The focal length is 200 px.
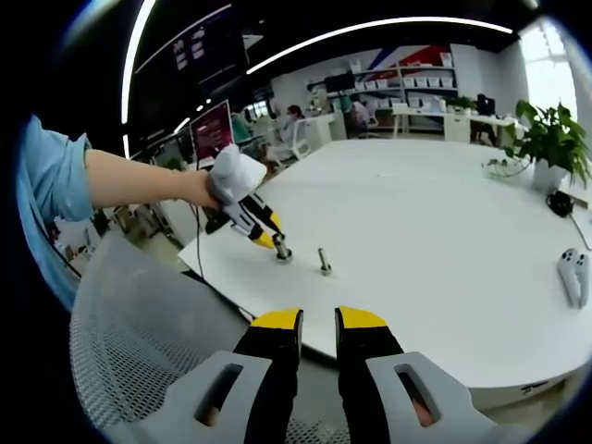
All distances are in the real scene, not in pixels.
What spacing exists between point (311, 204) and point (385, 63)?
5539 millimetres

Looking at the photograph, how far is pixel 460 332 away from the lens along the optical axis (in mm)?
188

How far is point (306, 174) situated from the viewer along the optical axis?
850mm

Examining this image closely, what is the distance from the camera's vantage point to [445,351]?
6.92 inches

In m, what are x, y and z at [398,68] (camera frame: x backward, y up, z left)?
(-3.487, 3.969, -2.289)

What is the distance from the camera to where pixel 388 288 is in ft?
0.984

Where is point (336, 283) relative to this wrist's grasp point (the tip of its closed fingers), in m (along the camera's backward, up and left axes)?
(-0.211, -0.054, -0.037)

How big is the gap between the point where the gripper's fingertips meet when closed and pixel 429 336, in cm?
20.8

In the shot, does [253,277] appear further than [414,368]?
Yes

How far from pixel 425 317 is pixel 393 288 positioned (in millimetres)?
79

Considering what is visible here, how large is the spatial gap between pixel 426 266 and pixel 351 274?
144 millimetres

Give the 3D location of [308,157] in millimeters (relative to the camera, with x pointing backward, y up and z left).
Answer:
(-1089, 376, 4)

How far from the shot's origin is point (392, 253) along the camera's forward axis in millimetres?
360

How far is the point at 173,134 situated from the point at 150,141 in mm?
806

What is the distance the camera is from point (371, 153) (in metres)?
0.913

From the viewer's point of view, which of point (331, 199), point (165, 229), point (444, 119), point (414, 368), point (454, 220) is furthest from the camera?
point (165, 229)

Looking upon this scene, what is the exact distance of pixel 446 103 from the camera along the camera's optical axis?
7.291 feet

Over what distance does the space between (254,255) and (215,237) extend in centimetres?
21.5

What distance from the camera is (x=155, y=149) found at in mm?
4150

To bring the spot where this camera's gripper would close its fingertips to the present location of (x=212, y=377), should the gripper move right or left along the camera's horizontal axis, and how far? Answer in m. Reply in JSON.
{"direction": "left", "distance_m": 0.043}

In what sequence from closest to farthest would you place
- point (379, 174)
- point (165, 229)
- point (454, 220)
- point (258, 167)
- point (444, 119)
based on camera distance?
point (258, 167), point (454, 220), point (379, 174), point (444, 119), point (165, 229)

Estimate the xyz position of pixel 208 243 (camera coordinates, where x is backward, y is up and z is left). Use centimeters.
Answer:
(-56.7, -6.7, 32.2)

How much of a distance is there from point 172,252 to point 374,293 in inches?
111.57

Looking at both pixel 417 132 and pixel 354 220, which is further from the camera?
pixel 417 132

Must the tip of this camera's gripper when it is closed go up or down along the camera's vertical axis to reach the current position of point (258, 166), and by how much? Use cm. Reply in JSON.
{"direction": "up", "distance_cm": 14.0}

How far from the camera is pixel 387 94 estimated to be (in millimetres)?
4094

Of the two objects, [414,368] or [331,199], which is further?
[331,199]
